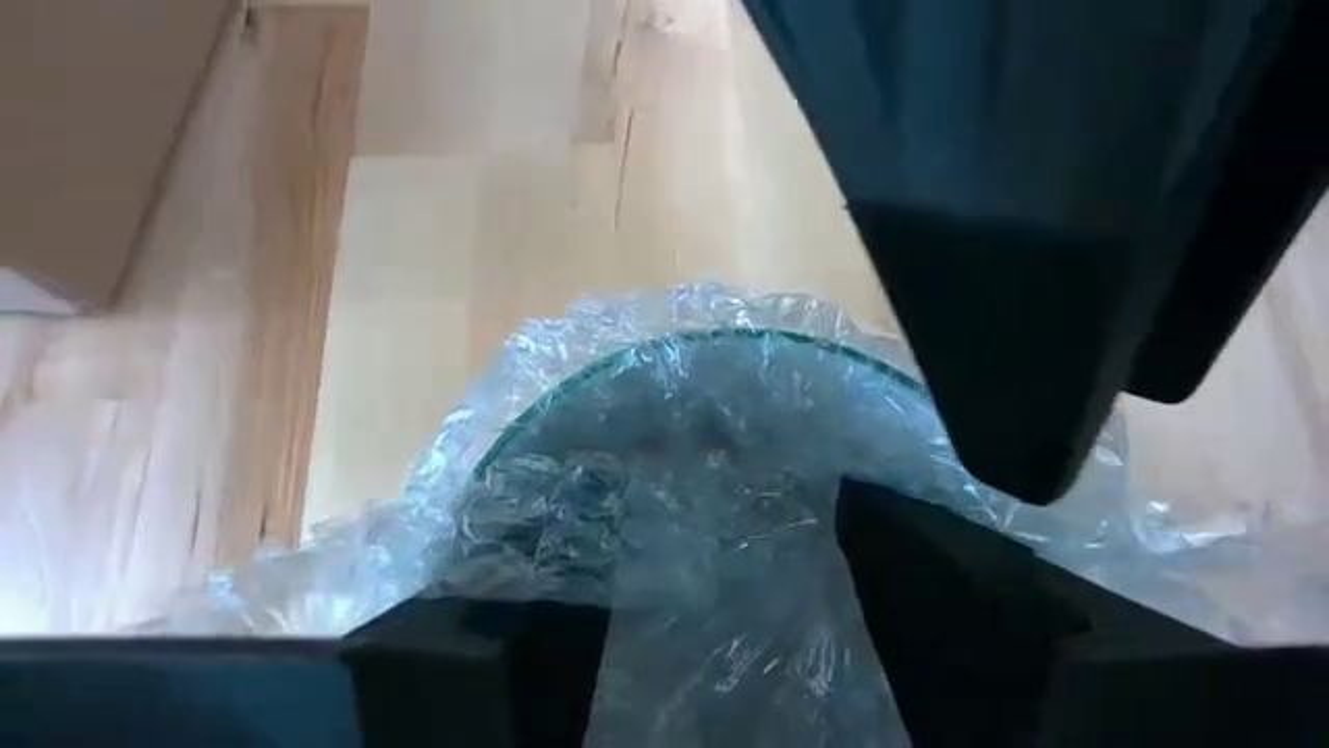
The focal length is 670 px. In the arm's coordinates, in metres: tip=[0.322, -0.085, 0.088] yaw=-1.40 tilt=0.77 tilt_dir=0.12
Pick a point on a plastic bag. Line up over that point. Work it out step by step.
Plastic bag: pixel (626, 478)
Where the gripper would land: (732, 497)
Gap right in the picture ~ -0.017 m
Gap up in the picture ~ 0.001 m
Picture right, in the arm's axes = (cos(yaw), sin(yaw)) = (cos(-1.40), sin(-1.40)) = (0.170, -0.985)
Picture up, in the arm's axes = (-sin(yaw), cos(yaw)) = (0.985, 0.170)
Move = gap right * picture right + gap up * picture up = -0.017 * (0.170, -0.985) + 0.001 * (0.985, 0.170) = (-0.002, 0.017) m
Goal = tip + move = (0.322, -0.085) + (-0.002, 0.017) = (0.320, -0.068) m
Distance to move = sqrt((-0.002)**2 + 0.017**2) = 0.017 m
Lined up to begin with (within 0.02 m)? 0.017 < 0.02, so yes
